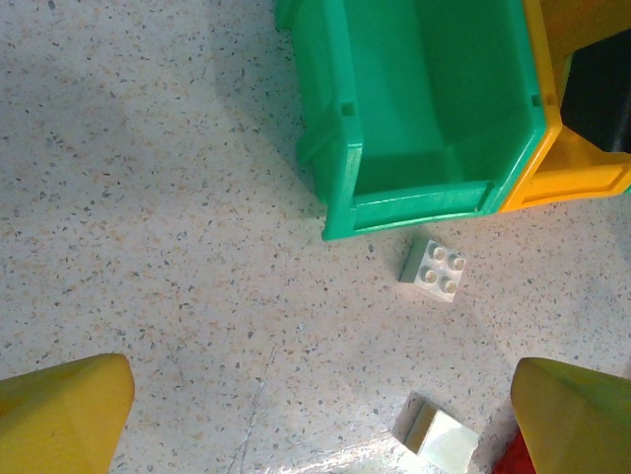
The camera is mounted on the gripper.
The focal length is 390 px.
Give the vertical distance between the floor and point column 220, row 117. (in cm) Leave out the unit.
0.0
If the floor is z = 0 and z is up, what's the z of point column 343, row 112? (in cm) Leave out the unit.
7.7
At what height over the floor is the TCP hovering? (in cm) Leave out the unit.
14.2
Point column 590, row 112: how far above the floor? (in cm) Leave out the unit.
9.3
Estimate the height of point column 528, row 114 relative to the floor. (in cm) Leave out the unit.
7.8
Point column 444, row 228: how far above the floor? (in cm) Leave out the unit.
0.0
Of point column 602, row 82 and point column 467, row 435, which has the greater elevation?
point column 602, row 82
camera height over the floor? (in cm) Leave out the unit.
23.3
